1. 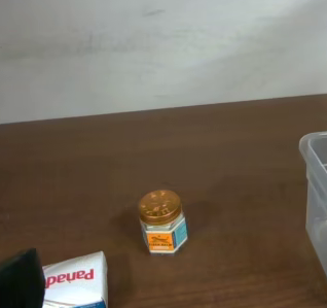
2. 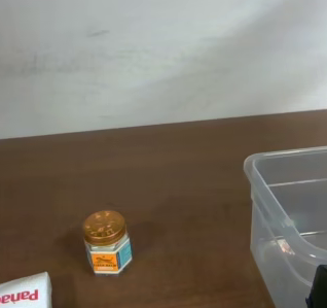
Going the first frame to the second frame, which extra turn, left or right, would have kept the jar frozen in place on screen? Left.
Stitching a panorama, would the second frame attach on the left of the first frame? No.
